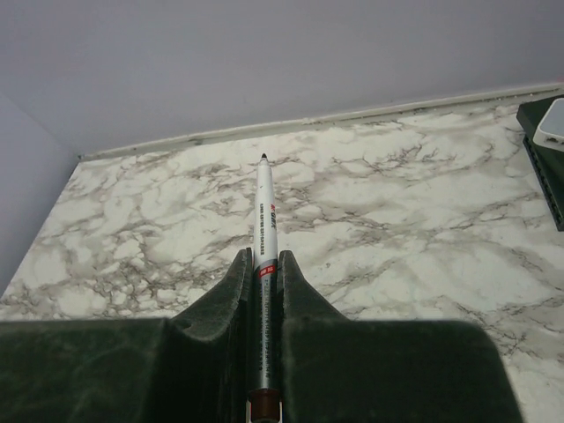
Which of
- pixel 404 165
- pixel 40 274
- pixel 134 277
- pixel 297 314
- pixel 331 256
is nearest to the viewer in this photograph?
pixel 297 314

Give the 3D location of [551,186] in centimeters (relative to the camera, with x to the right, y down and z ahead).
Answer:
(34.5, -3.6, 44.1)

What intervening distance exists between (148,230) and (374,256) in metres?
0.415

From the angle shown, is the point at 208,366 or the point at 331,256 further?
the point at 331,256

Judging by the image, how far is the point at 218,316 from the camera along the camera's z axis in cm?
8.0

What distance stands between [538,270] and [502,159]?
0.595ft

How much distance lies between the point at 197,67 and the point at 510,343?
636 millimetres

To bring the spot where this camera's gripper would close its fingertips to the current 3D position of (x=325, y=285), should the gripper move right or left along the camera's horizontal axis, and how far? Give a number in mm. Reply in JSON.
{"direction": "right", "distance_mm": 63}

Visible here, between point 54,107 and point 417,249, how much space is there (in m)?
0.805

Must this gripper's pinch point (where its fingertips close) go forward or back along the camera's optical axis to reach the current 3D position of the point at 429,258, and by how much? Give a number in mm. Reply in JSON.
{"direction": "forward", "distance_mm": 312}

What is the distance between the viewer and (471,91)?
60.5 centimetres

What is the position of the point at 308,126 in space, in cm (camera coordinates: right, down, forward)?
(4.8, -17.3, 68.2)

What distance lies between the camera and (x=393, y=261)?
1.558 ft

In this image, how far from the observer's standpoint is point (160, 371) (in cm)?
4.1

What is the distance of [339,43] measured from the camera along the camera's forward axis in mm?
562

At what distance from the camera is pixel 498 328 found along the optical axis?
0.393m

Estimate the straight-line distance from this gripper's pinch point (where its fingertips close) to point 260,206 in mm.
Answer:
26

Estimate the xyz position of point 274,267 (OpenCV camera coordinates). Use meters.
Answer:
(-0.004, 0.020, 0.132)

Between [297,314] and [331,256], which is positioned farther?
[331,256]

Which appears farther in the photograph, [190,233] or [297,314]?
[190,233]

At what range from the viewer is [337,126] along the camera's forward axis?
653 millimetres

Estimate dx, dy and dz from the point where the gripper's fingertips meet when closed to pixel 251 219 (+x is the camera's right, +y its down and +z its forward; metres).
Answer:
(-0.051, -0.010, 0.439)

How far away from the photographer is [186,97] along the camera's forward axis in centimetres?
69.6

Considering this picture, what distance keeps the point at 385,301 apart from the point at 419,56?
0.402 meters

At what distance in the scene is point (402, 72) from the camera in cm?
59.3

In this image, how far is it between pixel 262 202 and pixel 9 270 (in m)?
0.812

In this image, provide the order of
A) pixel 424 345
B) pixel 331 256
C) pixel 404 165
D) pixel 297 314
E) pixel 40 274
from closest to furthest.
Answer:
pixel 424 345
pixel 297 314
pixel 331 256
pixel 404 165
pixel 40 274
